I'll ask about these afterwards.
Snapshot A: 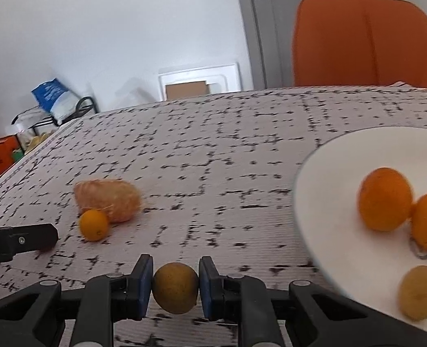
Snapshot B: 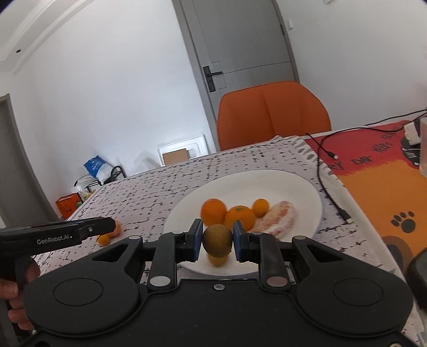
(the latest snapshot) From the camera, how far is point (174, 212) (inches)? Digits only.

11.1

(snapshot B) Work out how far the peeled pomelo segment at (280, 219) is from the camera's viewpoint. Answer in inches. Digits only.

8.9

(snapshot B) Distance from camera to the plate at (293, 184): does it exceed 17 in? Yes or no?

no

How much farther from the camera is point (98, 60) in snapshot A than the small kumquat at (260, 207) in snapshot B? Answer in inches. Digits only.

57.1

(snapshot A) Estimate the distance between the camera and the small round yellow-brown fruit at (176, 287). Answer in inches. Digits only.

4.4

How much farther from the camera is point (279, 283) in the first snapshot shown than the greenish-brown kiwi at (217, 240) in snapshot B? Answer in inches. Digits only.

2.2

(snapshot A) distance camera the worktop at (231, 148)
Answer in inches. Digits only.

12.5

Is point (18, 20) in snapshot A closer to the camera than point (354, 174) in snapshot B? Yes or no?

no

